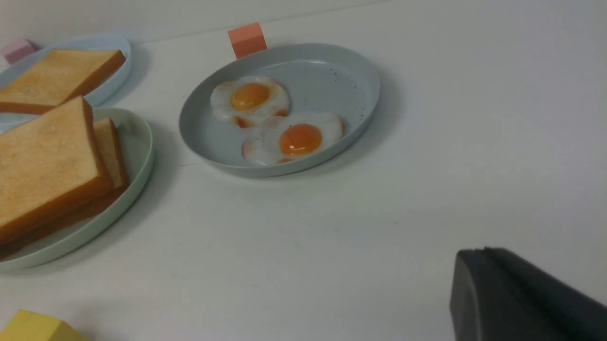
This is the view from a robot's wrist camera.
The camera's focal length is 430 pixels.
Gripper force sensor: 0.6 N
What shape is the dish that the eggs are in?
Round and shallow

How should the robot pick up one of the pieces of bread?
Grip it lightly by opposite crust edges so it doesn't get squashed.

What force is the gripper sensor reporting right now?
0.6 N

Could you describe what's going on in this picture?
Several round dishes sit on a pale surface, some holding slices of toast and one holding two fried eggs. Part of a yellow object shows at the lower left, and a dark shape, probably the gripper, pokes in at the lower right.

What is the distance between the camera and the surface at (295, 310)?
0.264 meters

